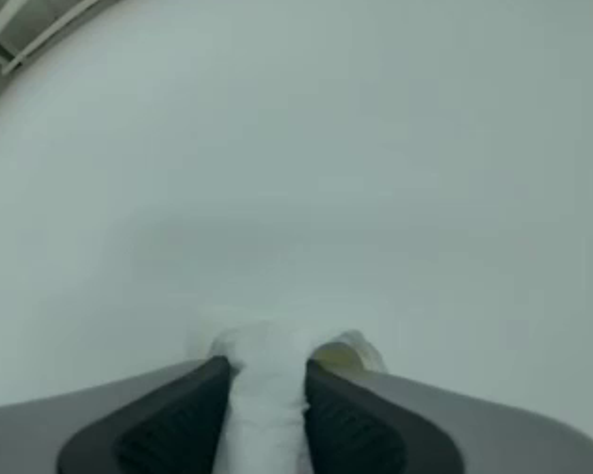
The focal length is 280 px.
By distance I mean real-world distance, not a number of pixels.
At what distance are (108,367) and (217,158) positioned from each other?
10.38 inches

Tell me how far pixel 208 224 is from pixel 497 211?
0.871ft

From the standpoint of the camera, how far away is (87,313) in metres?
0.281

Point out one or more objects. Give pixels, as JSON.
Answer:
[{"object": "roll", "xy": [262, 473]}]

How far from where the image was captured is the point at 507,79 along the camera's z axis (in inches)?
9.88

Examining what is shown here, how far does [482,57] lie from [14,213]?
87.1 centimetres

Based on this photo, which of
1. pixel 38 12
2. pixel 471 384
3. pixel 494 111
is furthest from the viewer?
pixel 38 12

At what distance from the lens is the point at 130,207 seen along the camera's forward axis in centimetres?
32.3

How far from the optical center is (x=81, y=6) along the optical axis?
85.6 centimetres

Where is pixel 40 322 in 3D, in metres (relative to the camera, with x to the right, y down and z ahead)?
(-0.355, 0.128, 0.299)

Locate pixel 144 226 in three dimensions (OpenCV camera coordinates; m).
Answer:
(-0.179, -0.011, 0.304)

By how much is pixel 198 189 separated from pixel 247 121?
102 mm

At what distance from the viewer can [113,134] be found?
0.406 metres

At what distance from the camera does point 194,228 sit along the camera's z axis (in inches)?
11.15

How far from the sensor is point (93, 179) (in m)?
0.377

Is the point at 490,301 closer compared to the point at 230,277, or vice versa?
the point at 490,301

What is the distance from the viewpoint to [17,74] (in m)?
1.124

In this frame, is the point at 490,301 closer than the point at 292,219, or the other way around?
the point at 490,301
